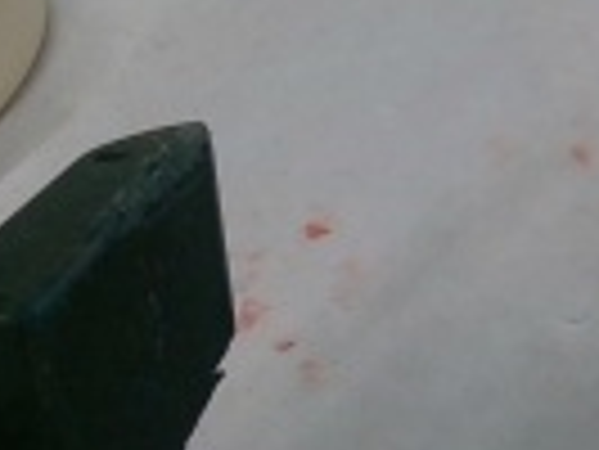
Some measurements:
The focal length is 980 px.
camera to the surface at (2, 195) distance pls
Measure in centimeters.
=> Approximately 20.0 centimeters.
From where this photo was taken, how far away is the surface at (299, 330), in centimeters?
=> Approximately 15.7 centimeters.
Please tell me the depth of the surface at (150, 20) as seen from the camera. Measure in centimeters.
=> Approximately 21.3 centimeters.
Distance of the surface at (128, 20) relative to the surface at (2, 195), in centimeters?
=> Approximately 4.5 centimeters.
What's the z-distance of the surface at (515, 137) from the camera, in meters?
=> Approximately 0.160 meters.
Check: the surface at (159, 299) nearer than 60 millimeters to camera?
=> No.
